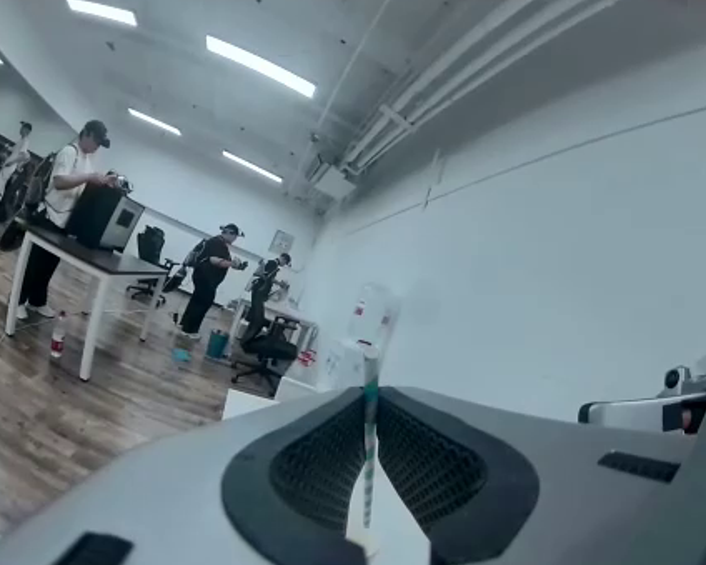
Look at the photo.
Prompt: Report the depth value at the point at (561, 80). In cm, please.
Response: 98.9cm

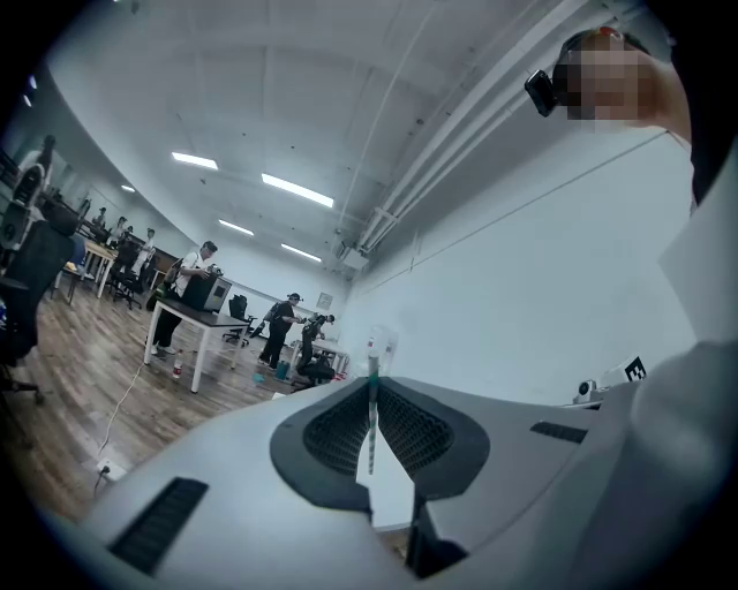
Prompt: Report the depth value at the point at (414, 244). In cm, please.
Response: 228.1cm

